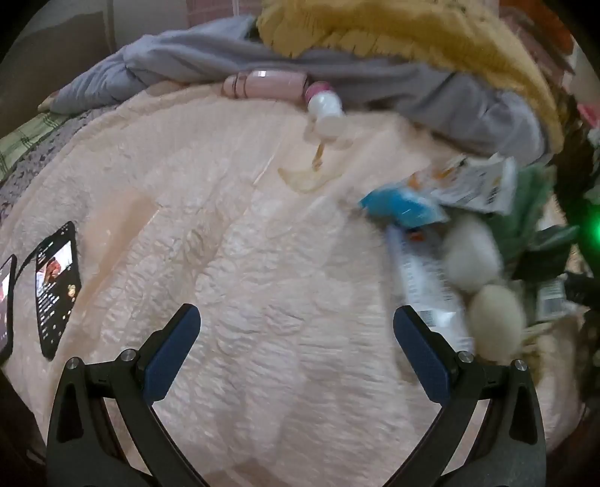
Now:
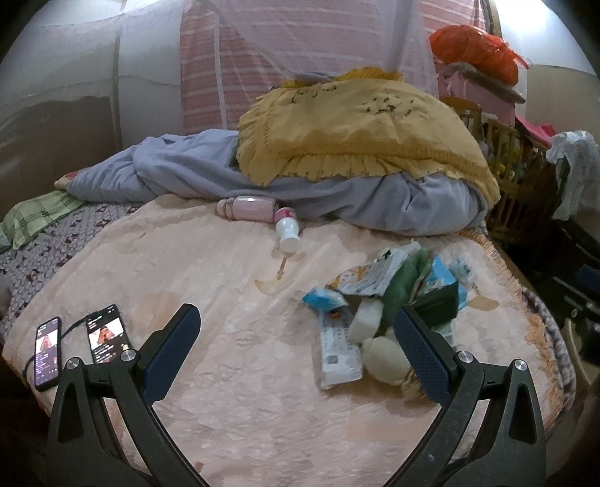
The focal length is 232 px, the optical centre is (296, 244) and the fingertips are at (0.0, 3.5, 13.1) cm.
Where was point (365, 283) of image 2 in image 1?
[462, 193]
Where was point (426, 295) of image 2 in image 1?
[545, 232]
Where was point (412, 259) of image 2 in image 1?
[528, 173]
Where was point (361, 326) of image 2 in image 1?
[481, 261]
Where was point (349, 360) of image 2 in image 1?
[452, 322]
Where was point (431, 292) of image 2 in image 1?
[552, 230]
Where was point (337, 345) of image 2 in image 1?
[430, 291]
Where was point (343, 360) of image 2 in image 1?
[442, 320]
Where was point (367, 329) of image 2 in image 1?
[488, 267]
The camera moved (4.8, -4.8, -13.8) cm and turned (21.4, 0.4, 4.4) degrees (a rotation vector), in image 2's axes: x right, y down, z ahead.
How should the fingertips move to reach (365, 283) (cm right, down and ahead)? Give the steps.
Match in image 1: (462, 193)
Lens distortion: too large to triangulate
Depth ≈ 30.6 cm
Right of the camera ≈ 9.4 cm
Down from the camera ≈ 5.3 cm
From the fingertips = (right, down, depth) − fingertips = (9.4, 5.3, 30.6) − (0.0, 3.5, 13.1) = (9.4, 1.8, 17.5) cm
Between the fingers? no
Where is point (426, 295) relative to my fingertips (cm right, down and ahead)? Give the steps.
Match in image 1: (545, 232)
Lens distortion: too large to triangulate
Depth ≈ 24.0 cm
Right of the camera ≈ 15.4 cm
Down from the camera ≈ 6.0 cm
From the fingertips = (right, down, depth) − fingertips = (15.4, 6.0, 24.0) − (0.0, 3.5, 13.1) = (15.4, 2.5, 10.9) cm
Between the fingers? no
